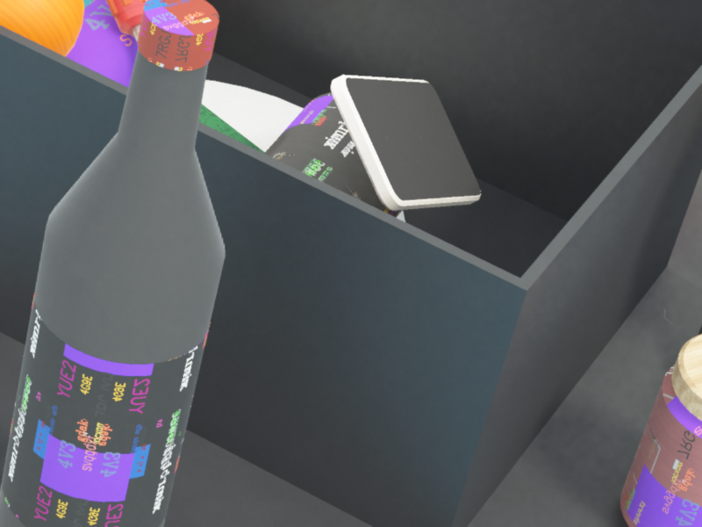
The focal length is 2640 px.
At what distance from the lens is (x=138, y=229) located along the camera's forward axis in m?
1.072

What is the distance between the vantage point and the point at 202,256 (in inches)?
42.91

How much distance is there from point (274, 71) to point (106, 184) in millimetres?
485

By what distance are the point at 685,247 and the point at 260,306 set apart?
0.359 m

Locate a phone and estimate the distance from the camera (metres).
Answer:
[405,142], 1.327 metres

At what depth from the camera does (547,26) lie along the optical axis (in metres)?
1.446

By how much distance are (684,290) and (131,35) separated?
355 mm

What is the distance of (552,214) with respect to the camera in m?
1.505

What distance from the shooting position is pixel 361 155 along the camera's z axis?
127.8 cm

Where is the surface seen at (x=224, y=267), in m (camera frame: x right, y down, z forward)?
(-0.060, 0.002, 1.240)

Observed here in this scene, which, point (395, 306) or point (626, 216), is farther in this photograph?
point (626, 216)

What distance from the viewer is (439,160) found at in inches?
53.73

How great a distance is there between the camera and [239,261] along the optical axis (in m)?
1.234

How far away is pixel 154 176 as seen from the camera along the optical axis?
1.066 m

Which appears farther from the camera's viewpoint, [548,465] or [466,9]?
[466,9]

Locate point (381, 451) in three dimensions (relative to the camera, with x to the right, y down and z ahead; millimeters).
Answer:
(14, 89, 1250)

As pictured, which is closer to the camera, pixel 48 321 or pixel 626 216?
pixel 48 321

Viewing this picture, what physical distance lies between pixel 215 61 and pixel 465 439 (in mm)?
410
